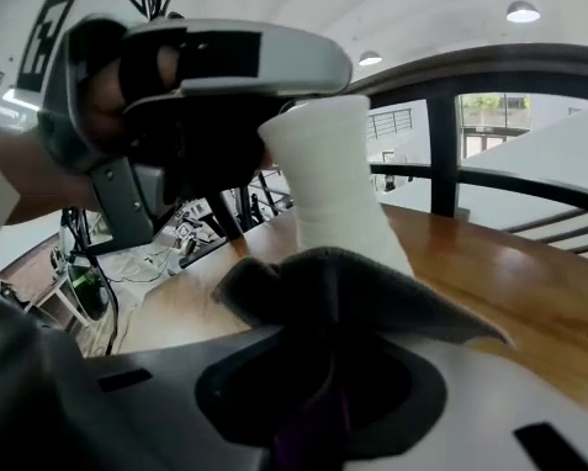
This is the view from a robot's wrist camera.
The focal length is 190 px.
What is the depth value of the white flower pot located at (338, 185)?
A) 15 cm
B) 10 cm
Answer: B
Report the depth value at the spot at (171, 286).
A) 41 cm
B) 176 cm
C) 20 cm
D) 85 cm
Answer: A
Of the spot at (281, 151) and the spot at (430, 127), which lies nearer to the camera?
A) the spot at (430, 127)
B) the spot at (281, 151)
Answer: B
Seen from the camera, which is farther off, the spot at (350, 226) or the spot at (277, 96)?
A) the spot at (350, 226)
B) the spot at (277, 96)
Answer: A
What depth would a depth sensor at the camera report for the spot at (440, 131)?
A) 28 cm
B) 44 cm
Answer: A
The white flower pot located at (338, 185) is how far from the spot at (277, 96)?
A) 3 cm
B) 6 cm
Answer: B
